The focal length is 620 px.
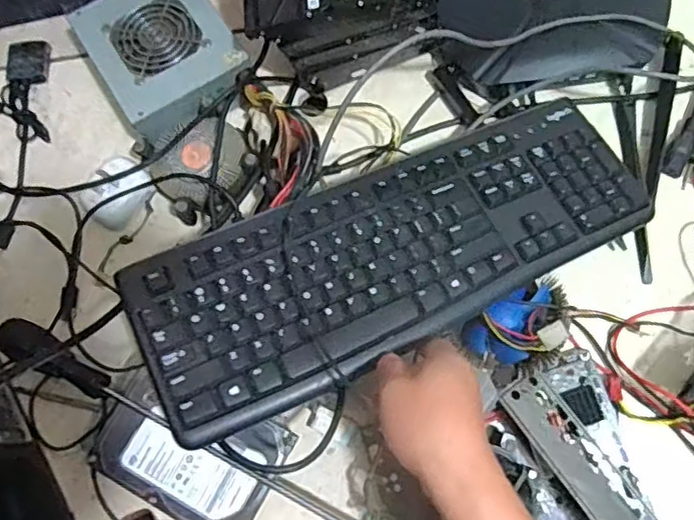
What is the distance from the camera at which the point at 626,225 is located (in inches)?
20.81

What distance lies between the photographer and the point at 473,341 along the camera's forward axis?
0.514 metres

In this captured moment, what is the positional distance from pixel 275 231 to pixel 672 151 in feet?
1.265

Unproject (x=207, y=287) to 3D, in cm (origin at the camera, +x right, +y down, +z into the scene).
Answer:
(-10.4, 2.0, 47.7)

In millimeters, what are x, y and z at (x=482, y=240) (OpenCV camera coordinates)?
(114, -17, 506)

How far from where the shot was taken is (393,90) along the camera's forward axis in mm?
634

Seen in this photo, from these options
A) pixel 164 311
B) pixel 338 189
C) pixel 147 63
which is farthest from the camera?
pixel 147 63

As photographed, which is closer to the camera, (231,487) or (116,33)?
(231,487)

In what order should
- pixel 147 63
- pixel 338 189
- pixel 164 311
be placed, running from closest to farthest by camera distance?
pixel 164 311
pixel 338 189
pixel 147 63

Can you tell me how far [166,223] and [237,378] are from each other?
0.769ft

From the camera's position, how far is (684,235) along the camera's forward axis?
0.560m

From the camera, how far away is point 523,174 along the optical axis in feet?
1.756

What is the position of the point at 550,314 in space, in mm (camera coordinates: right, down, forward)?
(172, 46, 510)

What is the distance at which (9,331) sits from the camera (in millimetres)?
535

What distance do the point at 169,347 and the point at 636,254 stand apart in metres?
0.419

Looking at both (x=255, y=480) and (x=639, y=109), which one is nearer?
(x=255, y=480)

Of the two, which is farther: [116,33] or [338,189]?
[116,33]

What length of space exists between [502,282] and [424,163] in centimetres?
12.5

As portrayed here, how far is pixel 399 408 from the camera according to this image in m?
0.383

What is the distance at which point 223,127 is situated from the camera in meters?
0.572

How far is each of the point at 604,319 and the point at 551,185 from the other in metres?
0.135

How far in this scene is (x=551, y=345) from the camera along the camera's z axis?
49.2cm

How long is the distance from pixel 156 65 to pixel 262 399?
0.334m
